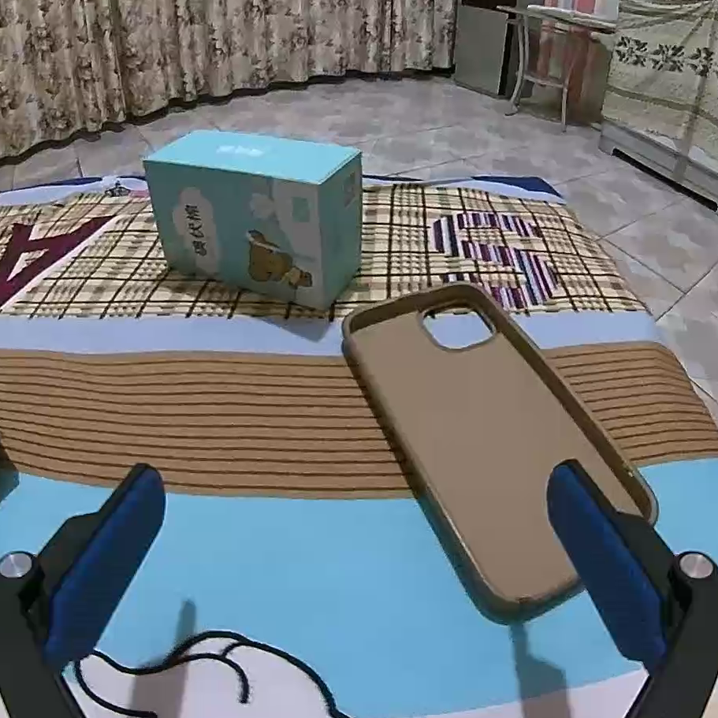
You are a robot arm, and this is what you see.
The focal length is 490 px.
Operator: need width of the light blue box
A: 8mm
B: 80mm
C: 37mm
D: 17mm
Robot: B
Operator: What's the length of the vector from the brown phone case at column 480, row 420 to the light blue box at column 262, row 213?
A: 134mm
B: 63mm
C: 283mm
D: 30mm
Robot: A
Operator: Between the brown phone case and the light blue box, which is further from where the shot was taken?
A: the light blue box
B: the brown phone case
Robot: A
